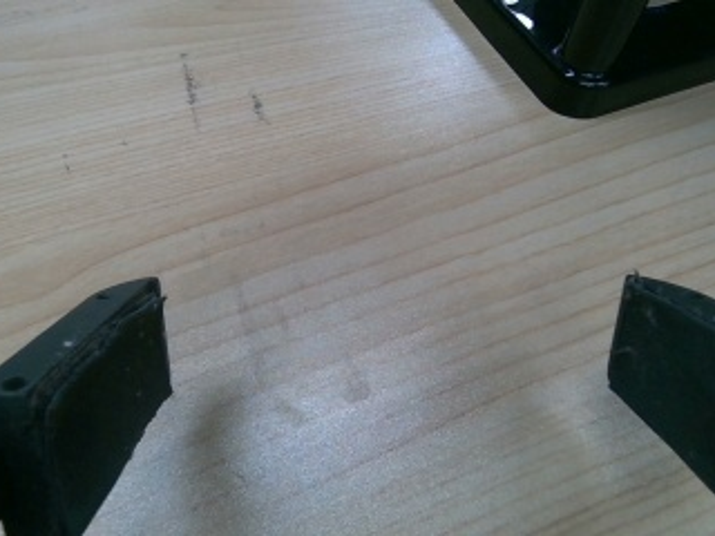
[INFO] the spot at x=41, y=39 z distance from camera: 17.8 centimetres
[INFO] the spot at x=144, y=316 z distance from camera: 7.8 centimetres
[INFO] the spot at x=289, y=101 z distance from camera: 16.1 centimetres
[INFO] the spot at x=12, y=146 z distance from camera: 14.9 centimetres
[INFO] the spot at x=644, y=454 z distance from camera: 10.4 centimetres
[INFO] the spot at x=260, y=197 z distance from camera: 13.9 centimetres
